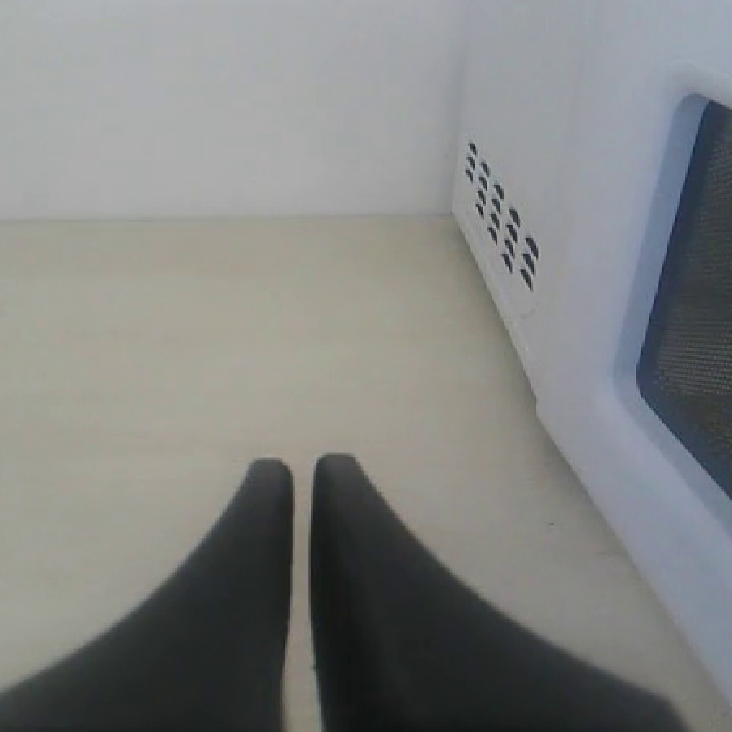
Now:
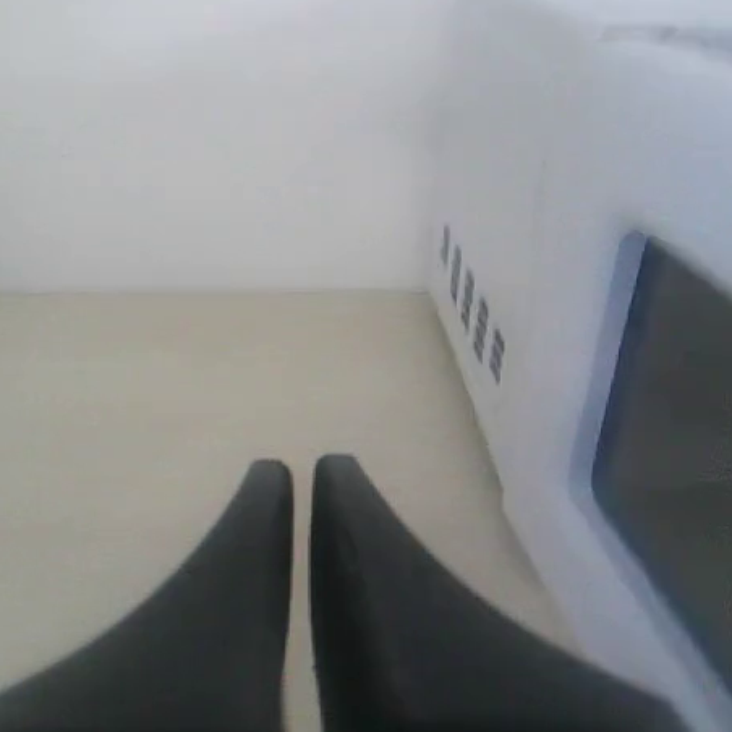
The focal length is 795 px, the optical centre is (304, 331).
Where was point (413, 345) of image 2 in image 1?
[437, 265]
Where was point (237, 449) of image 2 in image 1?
[259, 368]
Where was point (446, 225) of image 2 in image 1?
[470, 140]
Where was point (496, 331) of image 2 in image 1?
[528, 237]
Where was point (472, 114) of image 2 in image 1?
[499, 8]
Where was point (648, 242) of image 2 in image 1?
[709, 105]
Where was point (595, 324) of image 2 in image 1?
[644, 205]
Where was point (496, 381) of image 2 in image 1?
[529, 288]
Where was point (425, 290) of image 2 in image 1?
[448, 211]
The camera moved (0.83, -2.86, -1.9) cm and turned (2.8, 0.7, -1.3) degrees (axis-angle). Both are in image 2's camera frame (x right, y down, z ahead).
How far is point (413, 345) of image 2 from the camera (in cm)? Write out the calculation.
Same point in image 1: (437, 265)
Lens distortion: small
Corrected for the turn = (437, 265) rotated by (-2.8, -0.7, 1.3) degrees = (428, 307)
Parallax in y = 307 - 345 = -38 px
Pixels from centre = 307 - 331 = -24 px
Depth = (focal length * move down - pixels from centre * move ahead) / parallax = (795 * (-2.86) - (-24) * (-1.9)) / (-38) = (-2273.7 - 45.6) / (-38) = -2319.3 / (-38) = 61.0 cm
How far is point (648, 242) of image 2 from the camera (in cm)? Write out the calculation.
Same point in image 1: (709, 105)
Lens distortion: small
Corrected for the turn = (709, 105) rotated by (-2.8, -0.7, 1.3) degrees = (696, 157)
Parallax in y = 157 - 242 = -85 px
Pixels from centre = 157 - 331 = -174 px
Depth = (focal length * move down - pixels from centre * move ahead) / parallax = (795 * (-2.86) - (-174) * (-1.9)) / (-85) = (-2273.7 - 330.6) / (-85) = -2604.3 / (-85) = 30.6 cm
